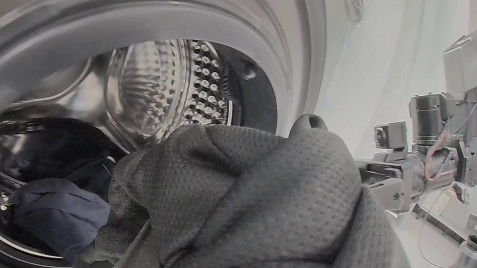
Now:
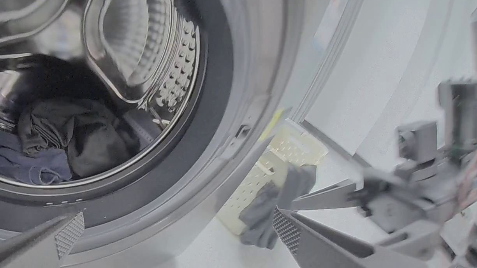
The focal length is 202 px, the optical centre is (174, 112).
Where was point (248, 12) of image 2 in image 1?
[287, 95]
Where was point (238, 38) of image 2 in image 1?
[281, 118]
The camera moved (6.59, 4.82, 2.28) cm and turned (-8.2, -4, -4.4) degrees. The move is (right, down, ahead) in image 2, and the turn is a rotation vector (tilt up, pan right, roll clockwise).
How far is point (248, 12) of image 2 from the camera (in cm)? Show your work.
Same point in image 1: (287, 95)
Lens distortion: too large to triangulate
Depth: about 14.8 cm
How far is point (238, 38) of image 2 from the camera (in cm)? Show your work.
Same point in image 1: (281, 118)
Lens distortion: too large to triangulate
Depth: about 15.4 cm
